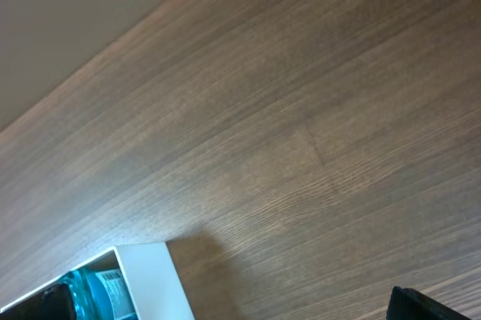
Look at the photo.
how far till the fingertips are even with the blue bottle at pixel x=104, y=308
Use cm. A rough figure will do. Close to 18 centimetres.
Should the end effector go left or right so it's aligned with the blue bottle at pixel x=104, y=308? The answer is left.
